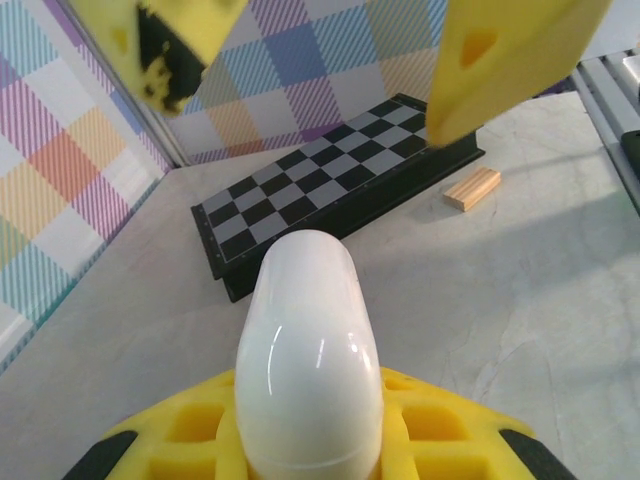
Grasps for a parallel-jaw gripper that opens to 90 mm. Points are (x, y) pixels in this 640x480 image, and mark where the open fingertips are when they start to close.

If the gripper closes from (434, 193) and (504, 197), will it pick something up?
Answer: Yes

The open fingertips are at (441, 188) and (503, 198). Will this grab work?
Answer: Yes

